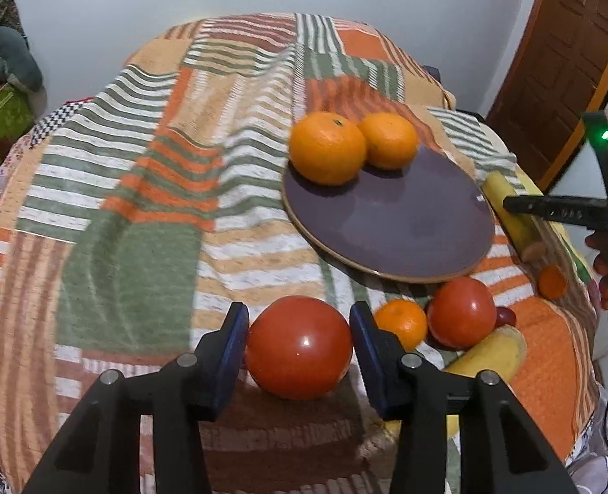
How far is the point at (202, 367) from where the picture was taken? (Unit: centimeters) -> 7.4 cm
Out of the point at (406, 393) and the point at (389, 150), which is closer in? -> The point at (406, 393)
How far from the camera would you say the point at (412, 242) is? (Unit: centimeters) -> 20.2 cm
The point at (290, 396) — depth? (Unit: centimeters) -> 10.0 cm
